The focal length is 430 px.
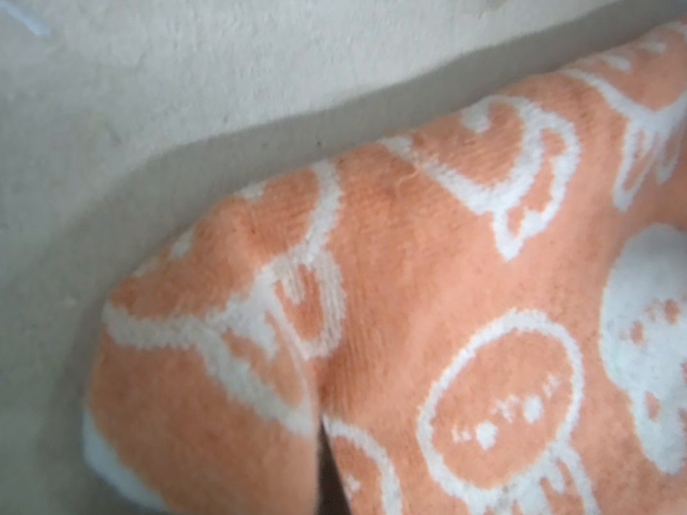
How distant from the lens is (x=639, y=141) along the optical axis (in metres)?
0.120

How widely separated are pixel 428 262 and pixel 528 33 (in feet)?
0.221

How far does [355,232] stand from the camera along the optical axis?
88mm

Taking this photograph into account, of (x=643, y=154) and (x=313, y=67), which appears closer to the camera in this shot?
(x=313, y=67)

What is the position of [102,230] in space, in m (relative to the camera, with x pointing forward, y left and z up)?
(0.074, 0.045, 0.005)

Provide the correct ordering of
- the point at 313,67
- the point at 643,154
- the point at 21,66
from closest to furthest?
1. the point at 21,66
2. the point at 313,67
3. the point at 643,154

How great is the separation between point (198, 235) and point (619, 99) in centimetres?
10.8

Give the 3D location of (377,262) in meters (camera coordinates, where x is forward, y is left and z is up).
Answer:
(0.091, -0.006, 0.000)

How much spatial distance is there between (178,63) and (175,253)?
0.034m

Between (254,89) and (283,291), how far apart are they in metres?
0.038

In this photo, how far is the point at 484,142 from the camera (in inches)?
3.86

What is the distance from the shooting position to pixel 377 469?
0.105 meters

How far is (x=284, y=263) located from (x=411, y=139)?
39 mm

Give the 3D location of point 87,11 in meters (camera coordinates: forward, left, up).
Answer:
(0.065, 0.045, 0.040)

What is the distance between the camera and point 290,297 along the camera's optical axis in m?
0.083

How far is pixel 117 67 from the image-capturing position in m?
0.069

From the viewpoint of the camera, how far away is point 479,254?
0.104 m

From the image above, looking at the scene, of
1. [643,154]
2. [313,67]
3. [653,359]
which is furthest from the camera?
[653,359]

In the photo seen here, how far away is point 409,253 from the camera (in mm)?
93

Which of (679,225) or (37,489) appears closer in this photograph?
(37,489)

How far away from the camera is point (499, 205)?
0.101 meters

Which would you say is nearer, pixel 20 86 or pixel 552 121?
pixel 20 86
